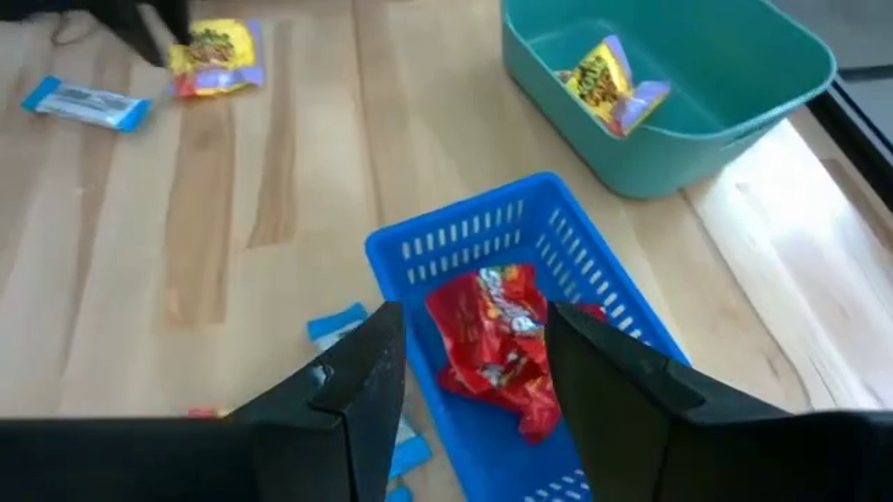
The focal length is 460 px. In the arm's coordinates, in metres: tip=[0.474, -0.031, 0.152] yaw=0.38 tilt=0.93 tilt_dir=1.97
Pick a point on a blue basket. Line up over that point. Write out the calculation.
Blue basket: at (586, 265)
Going straight down, the gripper lands at: (469, 440)
Offset right in the picture ≈ 0.063 m
Offset up in the picture ≈ 0.080 m
Picture right, in the arm's axes = (cos(yaw), sin(yaw)) = (cos(0.38), sin(0.38)) = (0.929, 0.371)
Picture up, in the arm's axes = (-sin(yaw), cos(yaw)) = (-0.371, 0.929)
Move = offset right · picture right + offset up · picture up = 0.063 · (0.929, 0.371) + 0.080 · (-0.371, 0.929) = (0.029, 0.098) m
Goal = tip + move = (0.474, -0.031) + (0.029, 0.098) = (0.503, 0.067) m
Distance to move = √(0.029² + 0.098²) = 0.102 m
Lined up already (within 0.02 m)? 0.102 ≥ 0.02, so no
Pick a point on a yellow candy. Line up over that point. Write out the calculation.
Yellow candy: at (614, 84)
Going straight down, the gripper lands at: (469, 440)
Offset right in the picture ≈ 0.112 m
Offset up in the picture ≈ 0.238 m
Picture right, in the arm's axes = (cos(yaw), sin(yaw)) = (cos(0.38), sin(0.38)) = (0.929, 0.371)
Picture up, in the arm's axes = (-sin(yaw), cos(yaw)) = (-0.371, 0.929)
Move = offset right · picture right + offset up · picture up = 0.112 · (0.929, 0.371) + 0.238 · (-0.371, 0.929) = (0.016, 0.263) m
Goal = tip + move = (0.474, -0.031) + (0.016, 0.263) = (0.490, 0.232) m
Distance to move = √(0.016² + 0.263²) = 0.263 m
Lined up already (within 0.02 m)? 0.263 ≥ 0.02, so no
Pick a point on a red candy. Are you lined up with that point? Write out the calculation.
Red candy: at (496, 335)
Going straight down, the gripper lands at: (469, 440)
Offset right in the picture ≈ 0.014 m
Offset up in the picture ≈ 0.046 m
Picture right, in the arm's axes = (cos(yaw), sin(yaw)) = (cos(0.38), sin(0.38)) = (0.929, 0.371)
Picture up, in the arm's axes = (-sin(yaw), cos(yaw)) = (-0.371, 0.929)
Move = offset right · picture right + offset up · picture up = 0.014 · (0.929, 0.371) + 0.046 · (-0.371, 0.929) = (-0.004, 0.048) m
Goal = tip + move = (0.474, -0.031) + (-0.004, 0.048) = (0.470, 0.017) m
Distance to move = √((-0.004)² + 0.048²) = 0.048 m
Lined up (within 0.02 m)? 0.048 ≥ 0.02, so no
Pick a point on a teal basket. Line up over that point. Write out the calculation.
Teal basket: at (698, 98)
Going straight down, the gripper lands at: (469, 440)
Offset right in the picture ≈ 0.186 m
Offset up in the picture ≈ 0.248 m
Picture right, in the arm's axes = (cos(yaw), sin(yaw)) = (cos(0.38), sin(0.38)) = (0.929, 0.371)
Picture up, in the arm's axes = (-sin(yaw), cos(yaw)) = (-0.371, 0.929)
Move = offset right · picture right + offset up · picture up = 0.186 · (0.929, 0.371) + 0.248 · (-0.371, 0.929) = (0.081, 0.299) m
Goal = tip + move = (0.474, -0.031) + (0.081, 0.299) = (0.555, 0.268) m
Distance to move = √(0.081² + 0.299²) = 0.310 m
Lined up already (within 0.02 m)? 0.310 ≥ 0.02, so no
